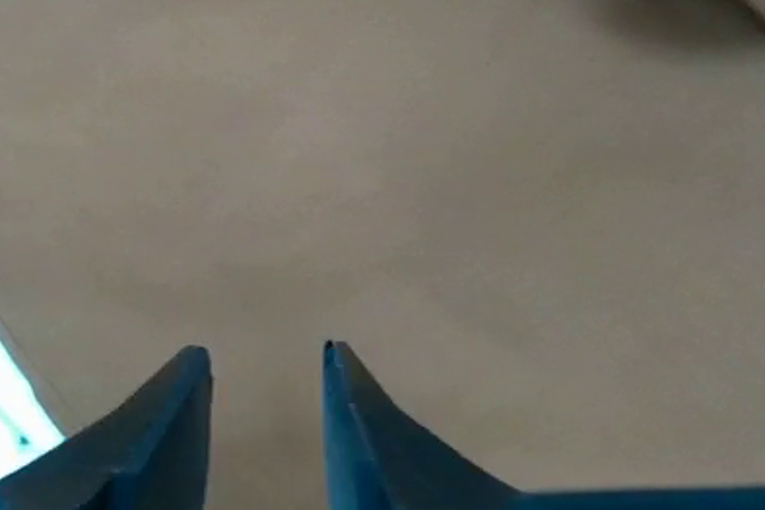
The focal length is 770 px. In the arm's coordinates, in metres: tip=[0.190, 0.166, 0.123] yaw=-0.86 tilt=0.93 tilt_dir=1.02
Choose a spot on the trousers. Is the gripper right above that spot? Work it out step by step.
Trousers: pixel (348, 82)
Where the gripper would land: (395, 320)
Offset right in the picture ≈ -0.013 m
Offset up in the picture ≈ 0.074 m
Picture right, in the arm's axes = (cos(yaw), sin(yaw)) = (cos(-0.86), sin(-0.86)) = (0.652, -0.758)
Picture up, in the arm's axes = (-sin(yaw), cos(yaw)) = (0.758, 0.652)
Move = offset right · picture right + offset up · picture up = -0.013 · (0.652, -0.758) + 0.074 · (0.758, 0.652) = (0.048, 0.058) m
New position = tip + move = (0.190, 0.166) + (0.048, 0.058) = (0.238, 0.224) m
Distance to move = √(0.048² + 0.058²) = 0.075 m
Lined up (within 0.02 m)? 0.075 ≥ 0.02, so no
